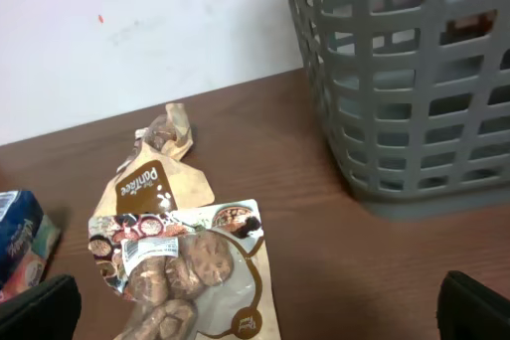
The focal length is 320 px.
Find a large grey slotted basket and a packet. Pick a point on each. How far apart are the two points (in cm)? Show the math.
Large grey slotted basket: pixel (429, 88), depth: about 18.3 cm
Packet: pixel (188, 267), depth: about 25.8 cm
Offset in the image plane: about 19.2 cm
Depth offset = 25.8 - 18.3 = 7.5 cm
Straight-line distance = sqrt(offset in the image plane^2 + depth offset^2) = sqrt(19.2^2 + 7.5^2) = 20.6 cm
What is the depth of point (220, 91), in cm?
60.6
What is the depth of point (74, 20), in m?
0.541
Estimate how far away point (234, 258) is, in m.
0.287
